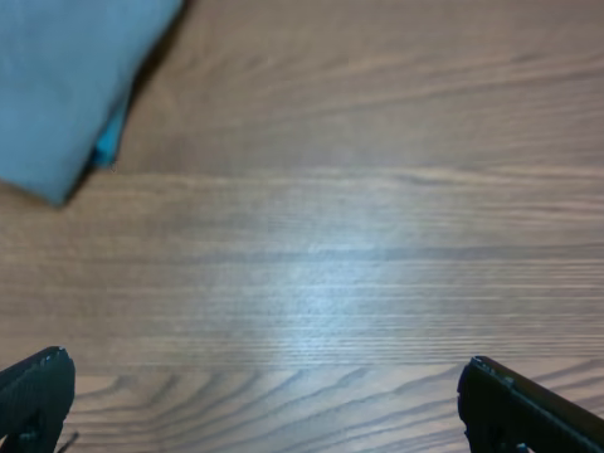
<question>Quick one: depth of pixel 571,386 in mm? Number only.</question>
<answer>321</answer>
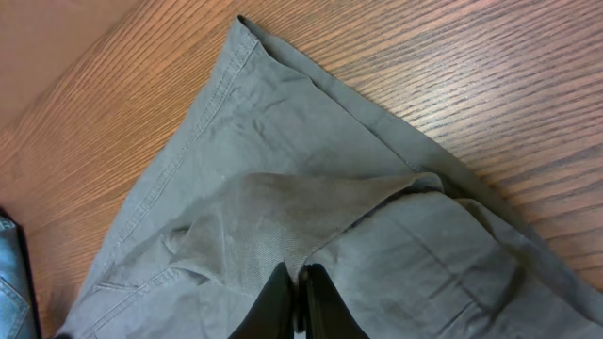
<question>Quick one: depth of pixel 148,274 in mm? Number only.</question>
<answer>318</answer>
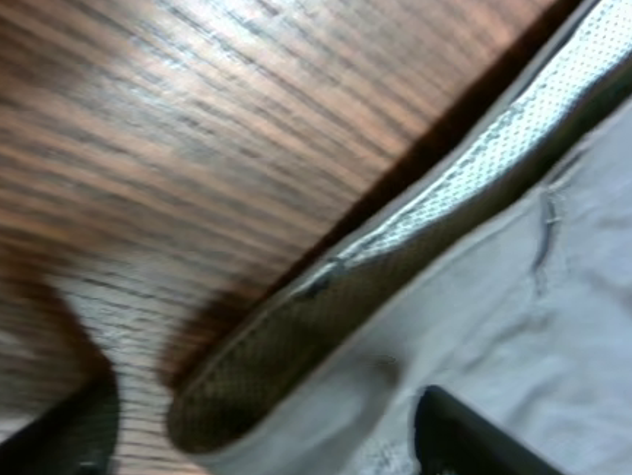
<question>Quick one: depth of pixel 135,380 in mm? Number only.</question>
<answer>93</answer>
